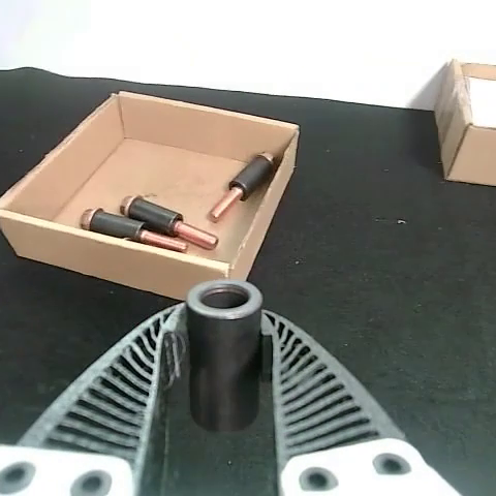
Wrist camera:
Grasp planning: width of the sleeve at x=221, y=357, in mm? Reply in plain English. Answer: The breadth of the sleeve at x=221, y=357 is about 18 mm.
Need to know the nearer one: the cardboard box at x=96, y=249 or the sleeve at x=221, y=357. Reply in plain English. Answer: Between the cardboard box at x=96, y=249 and the sleeve at x=221, y=357, the one more in the foreground is the sleeve.
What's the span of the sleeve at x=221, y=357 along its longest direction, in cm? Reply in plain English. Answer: The length of the sleeve at x=221, y=357 is about 4.0 cm.
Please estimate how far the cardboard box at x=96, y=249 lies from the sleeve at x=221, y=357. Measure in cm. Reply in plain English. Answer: The real-world distance between the cardboard box at x=96, y=249 and the sleeve at x=221, y=357 is approximately 18.9 cm.
